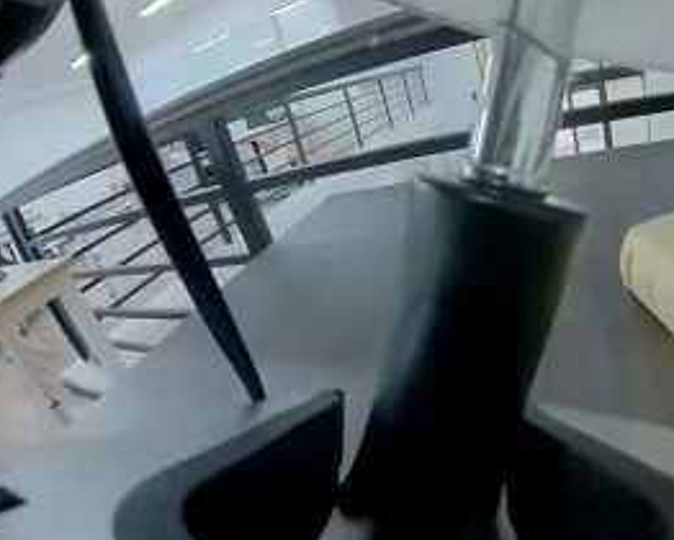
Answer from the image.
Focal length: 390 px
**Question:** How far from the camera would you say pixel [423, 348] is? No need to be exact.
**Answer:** About 7 centimeters.

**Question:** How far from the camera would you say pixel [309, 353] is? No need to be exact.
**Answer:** About 30 centimeters.

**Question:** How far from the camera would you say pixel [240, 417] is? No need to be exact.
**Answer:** About 26 centimeters.

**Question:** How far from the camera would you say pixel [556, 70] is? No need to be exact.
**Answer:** About 5 centimeters.

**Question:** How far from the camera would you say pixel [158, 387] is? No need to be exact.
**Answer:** About 33 centimeters.

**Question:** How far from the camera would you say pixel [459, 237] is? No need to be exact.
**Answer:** About 6 centimeters.

